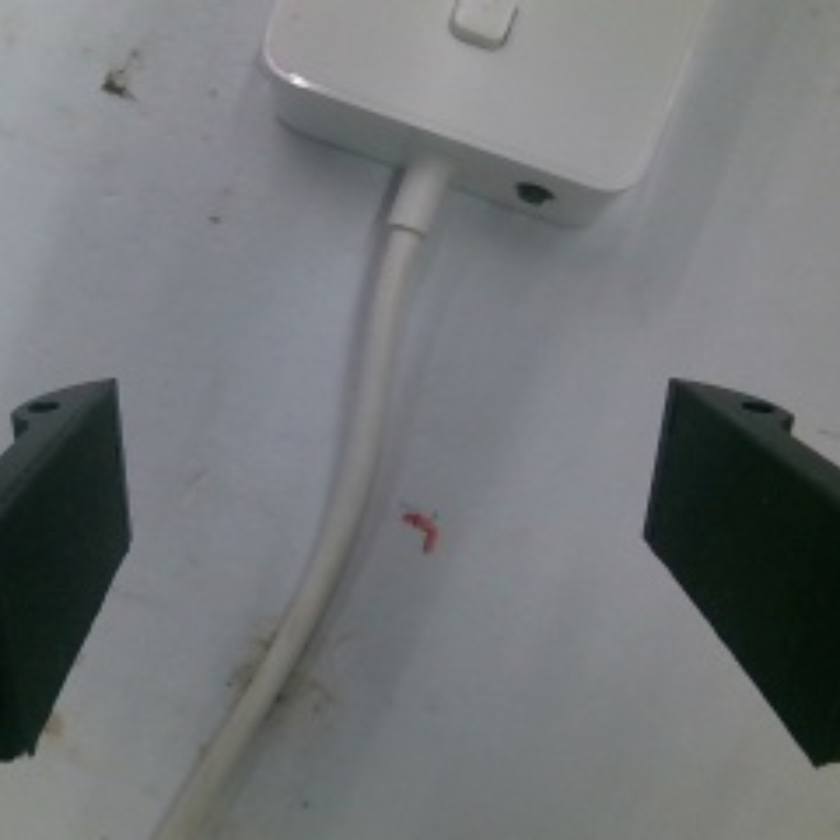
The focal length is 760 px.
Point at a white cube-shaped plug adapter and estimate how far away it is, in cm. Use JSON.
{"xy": [526, 85], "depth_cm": 15.8}
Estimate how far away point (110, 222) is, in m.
0.194
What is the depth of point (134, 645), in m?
0.195
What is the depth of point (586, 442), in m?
0.187
